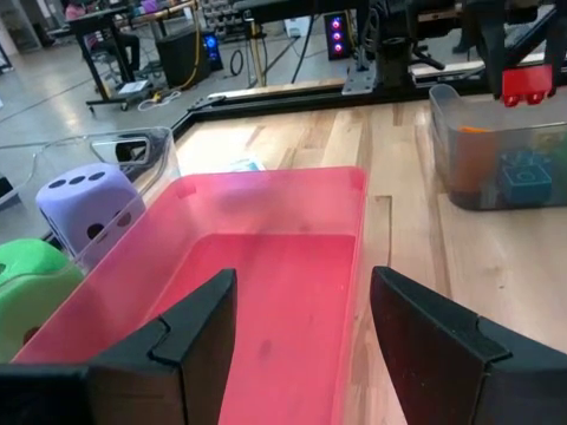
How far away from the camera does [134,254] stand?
1.009ft

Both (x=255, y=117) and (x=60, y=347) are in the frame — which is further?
(x=255, y=117)

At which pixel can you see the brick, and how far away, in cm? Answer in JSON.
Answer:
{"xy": [528, 83], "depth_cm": 30.1}

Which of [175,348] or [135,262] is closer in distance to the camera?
[175,348]

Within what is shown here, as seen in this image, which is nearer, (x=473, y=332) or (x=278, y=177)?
(x=473, y=332)

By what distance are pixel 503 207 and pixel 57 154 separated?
1.524 feet

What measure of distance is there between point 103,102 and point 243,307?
189.55 inches

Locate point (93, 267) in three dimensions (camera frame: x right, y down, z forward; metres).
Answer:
(-0.152, 0.044, 0.299)

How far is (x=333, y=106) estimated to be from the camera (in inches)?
25.63

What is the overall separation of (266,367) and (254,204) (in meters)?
0.161

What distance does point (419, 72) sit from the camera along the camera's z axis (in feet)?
2.134

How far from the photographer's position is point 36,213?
0.399 metres

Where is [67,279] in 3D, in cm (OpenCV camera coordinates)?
(-15.3, 4.7, 26.5)

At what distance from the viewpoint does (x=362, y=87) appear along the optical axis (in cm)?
64.1

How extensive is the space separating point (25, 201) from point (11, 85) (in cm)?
662.7

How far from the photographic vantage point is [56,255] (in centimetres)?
27.6

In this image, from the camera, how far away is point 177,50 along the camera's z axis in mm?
4334

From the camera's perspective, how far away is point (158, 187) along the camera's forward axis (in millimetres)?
360
